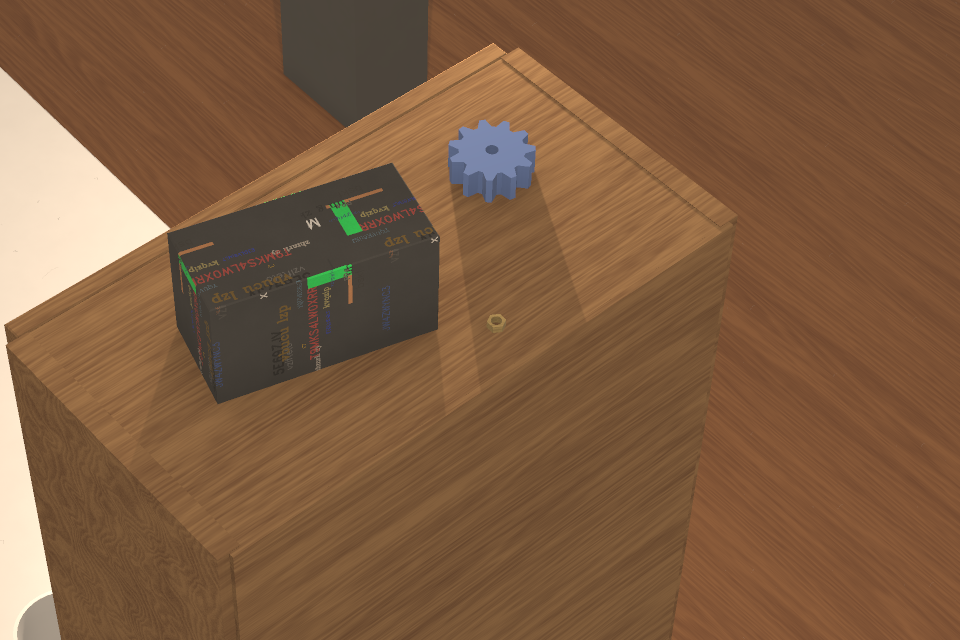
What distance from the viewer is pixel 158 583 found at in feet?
4.307

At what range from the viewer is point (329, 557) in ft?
4.234

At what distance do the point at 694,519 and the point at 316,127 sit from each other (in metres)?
0.912

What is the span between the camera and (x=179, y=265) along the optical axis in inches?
49.74

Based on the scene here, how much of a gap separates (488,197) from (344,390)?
16.9 centimetres

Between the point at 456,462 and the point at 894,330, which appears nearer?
the point at 456,462

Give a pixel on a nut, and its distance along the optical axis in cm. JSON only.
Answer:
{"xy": [496, 319], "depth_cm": 133.1}

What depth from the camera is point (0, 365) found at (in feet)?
6.791

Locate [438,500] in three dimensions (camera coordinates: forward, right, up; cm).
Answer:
(133.9, -2.4, -10.3)

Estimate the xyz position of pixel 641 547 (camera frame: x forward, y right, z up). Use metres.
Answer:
(1.581, 0.109, -0.154)

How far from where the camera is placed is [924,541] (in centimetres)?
309.9

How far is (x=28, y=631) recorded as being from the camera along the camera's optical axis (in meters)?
1.794

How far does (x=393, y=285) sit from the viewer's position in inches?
50.48

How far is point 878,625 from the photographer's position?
118.42 inches

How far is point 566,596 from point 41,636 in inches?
19.12

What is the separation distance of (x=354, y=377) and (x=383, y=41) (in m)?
2.220

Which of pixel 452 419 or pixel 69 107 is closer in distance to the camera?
pixel 452 419

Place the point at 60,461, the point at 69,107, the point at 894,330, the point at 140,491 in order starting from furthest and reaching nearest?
the point at 69,107, the point at 894,330, the point at 60,461, the point at 140,491
